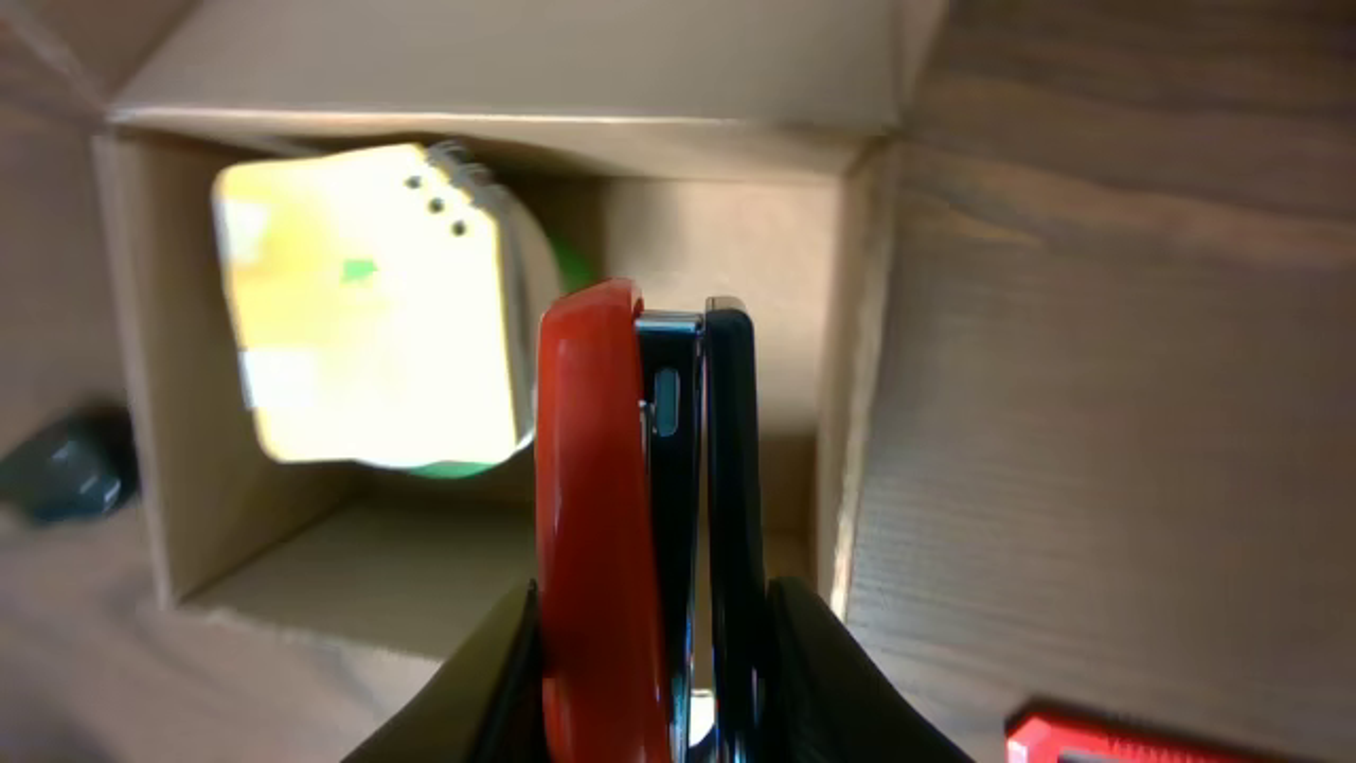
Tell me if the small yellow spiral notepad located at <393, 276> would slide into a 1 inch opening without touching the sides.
Nope

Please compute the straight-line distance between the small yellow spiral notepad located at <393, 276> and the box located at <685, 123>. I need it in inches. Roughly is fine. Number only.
3

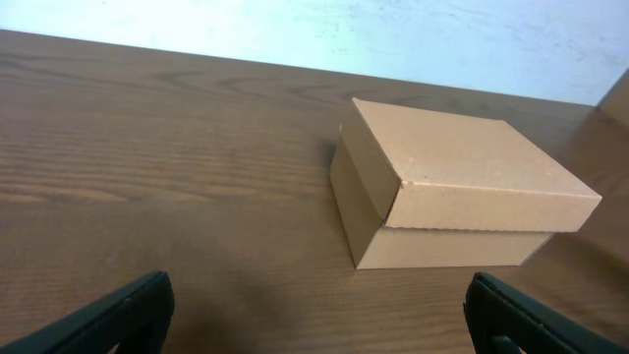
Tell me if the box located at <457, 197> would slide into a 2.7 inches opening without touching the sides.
Nope

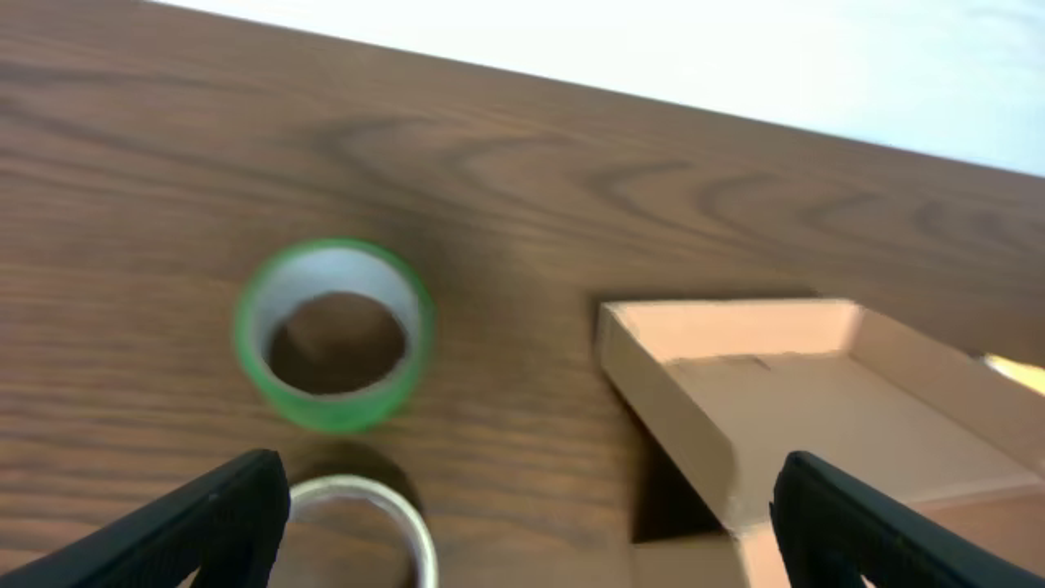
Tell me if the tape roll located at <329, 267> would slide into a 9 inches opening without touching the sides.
Yep

